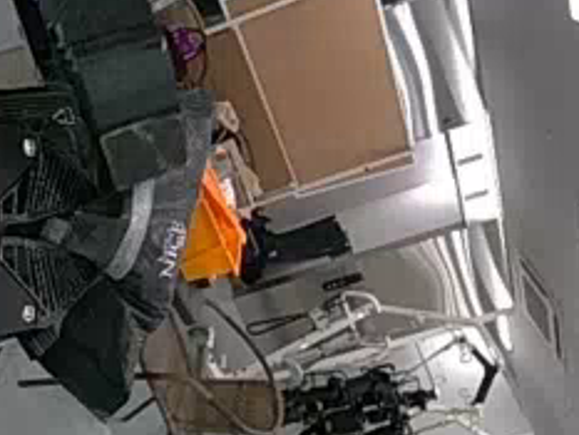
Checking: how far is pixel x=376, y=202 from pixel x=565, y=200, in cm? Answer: 206.2 cm
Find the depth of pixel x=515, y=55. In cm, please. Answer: 407.5 cm
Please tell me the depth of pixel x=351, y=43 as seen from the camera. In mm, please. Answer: 3666 mm
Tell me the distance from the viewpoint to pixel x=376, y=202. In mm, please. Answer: 5693 mm
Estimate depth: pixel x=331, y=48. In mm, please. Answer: 3664 mm
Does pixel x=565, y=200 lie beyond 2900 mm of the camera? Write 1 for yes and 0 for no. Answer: 1
